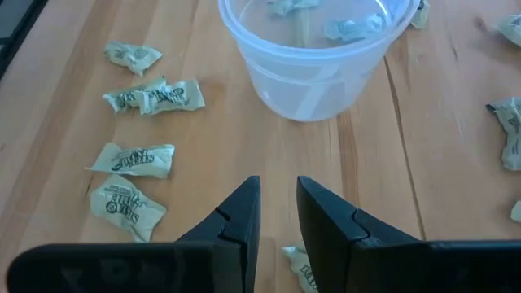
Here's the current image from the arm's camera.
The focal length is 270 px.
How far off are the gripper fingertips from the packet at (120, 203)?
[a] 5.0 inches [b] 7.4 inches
[a]
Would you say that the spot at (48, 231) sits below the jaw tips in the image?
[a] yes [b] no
[a]
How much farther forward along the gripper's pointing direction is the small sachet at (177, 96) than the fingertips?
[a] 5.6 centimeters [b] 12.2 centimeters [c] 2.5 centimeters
[b]
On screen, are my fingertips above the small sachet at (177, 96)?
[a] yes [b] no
[b]
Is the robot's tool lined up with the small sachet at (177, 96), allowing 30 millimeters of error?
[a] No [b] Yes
[a]
